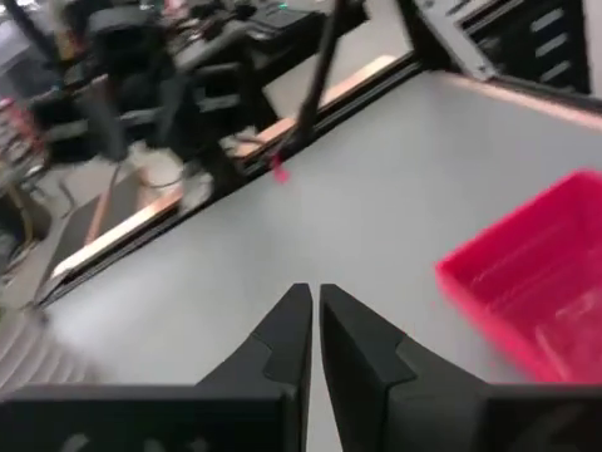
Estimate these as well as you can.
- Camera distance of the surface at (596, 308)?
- Around 0.257 m
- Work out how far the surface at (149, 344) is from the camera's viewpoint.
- Around 0.450 m
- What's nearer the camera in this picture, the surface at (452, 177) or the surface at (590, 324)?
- The surface at (590, 324)
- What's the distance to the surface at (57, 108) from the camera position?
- Around 0.325 m
